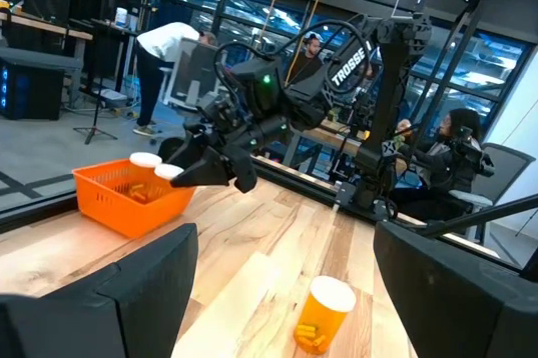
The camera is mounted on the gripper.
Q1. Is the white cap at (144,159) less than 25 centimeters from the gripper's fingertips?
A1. No.

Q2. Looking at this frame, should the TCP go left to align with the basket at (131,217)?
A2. Yes.

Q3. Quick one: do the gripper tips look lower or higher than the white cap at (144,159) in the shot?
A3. Lower.

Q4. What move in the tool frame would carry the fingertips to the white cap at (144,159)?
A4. Left: 18.0 centimeters, then down: 7.7 centimeters, then forward: 36.0 centimeters.

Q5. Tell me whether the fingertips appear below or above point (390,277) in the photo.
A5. Above.

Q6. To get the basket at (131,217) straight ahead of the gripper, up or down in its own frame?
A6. Down.

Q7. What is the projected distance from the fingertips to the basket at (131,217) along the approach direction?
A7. 24.7 centimeters.

